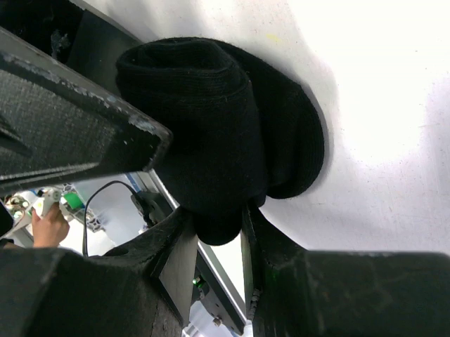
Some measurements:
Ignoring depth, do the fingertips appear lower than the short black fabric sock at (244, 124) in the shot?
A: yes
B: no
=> A: yes
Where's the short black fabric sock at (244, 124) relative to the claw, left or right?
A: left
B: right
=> B: right
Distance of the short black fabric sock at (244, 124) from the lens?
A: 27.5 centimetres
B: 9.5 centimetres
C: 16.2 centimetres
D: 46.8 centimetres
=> B: 9.5 centimetres
